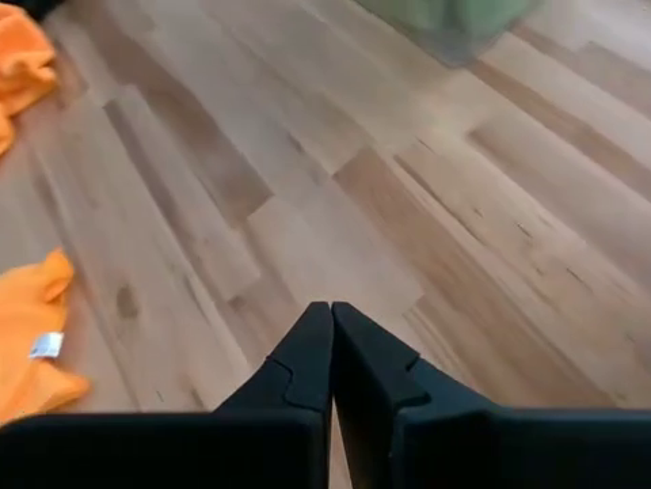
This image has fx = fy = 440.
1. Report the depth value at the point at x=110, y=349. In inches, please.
13.6
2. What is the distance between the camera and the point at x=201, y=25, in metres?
0.457
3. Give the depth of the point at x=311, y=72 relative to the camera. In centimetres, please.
39.2
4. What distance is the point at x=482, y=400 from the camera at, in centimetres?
6.4
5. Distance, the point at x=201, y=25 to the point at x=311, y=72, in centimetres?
15.7
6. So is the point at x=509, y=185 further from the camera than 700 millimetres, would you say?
nope
